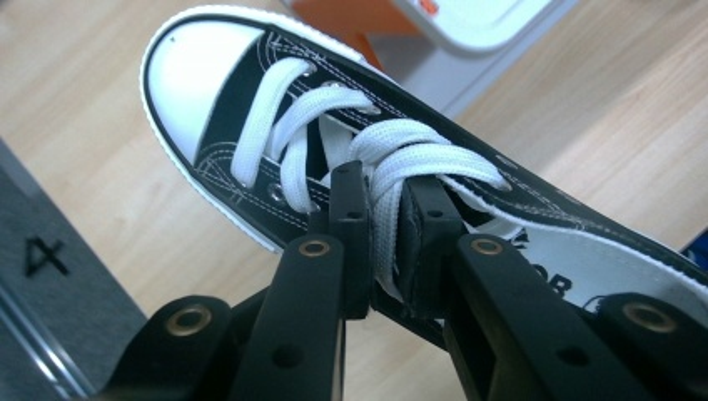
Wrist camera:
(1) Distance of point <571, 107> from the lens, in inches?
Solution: The camera is 12.6 inches from point <571, 107>.
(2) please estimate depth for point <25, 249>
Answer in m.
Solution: Depth: 1.121 meters.
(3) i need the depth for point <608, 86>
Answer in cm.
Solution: Point <608, 86> sits about 31.8 centimeters away.
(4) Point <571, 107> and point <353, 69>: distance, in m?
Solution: Approximately 0.270 meters.
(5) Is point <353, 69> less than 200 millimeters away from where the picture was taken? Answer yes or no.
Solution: yes
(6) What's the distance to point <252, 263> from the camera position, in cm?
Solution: I'd say 33.2 centimeters.
